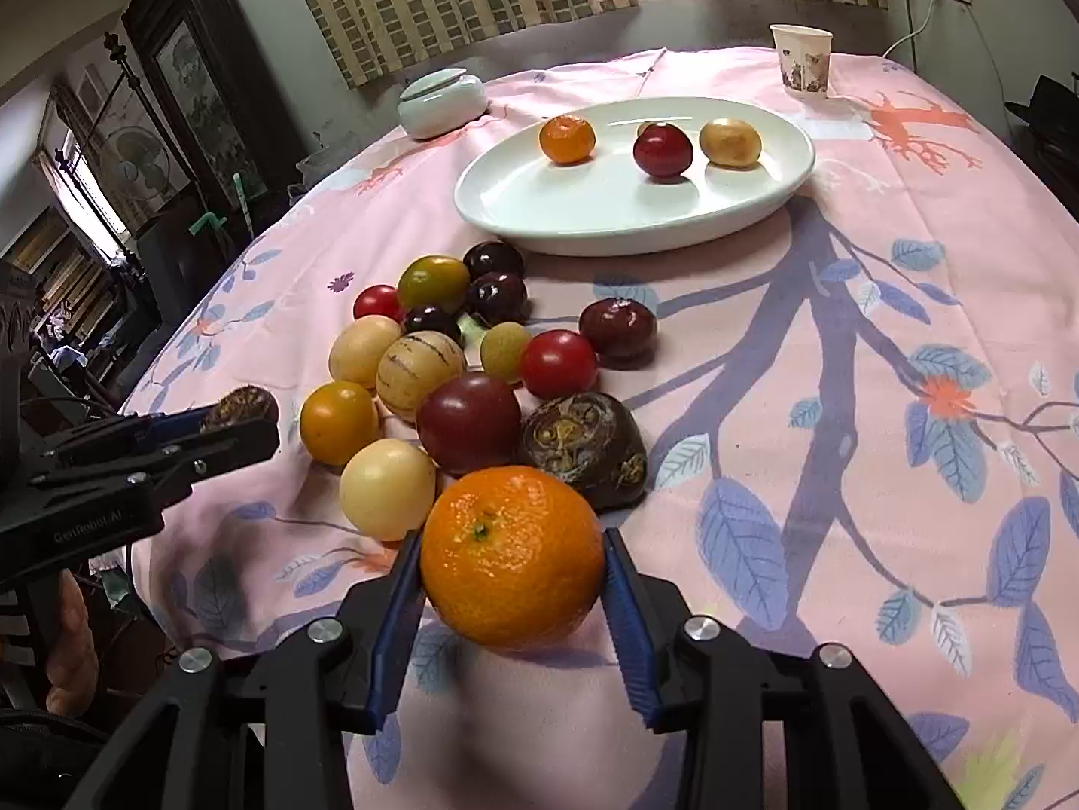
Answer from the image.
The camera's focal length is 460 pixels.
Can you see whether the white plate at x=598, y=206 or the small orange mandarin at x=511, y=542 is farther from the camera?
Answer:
the white plate
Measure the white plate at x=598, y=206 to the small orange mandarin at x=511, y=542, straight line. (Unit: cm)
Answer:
25.5 cm
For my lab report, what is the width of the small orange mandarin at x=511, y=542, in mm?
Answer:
42 mm
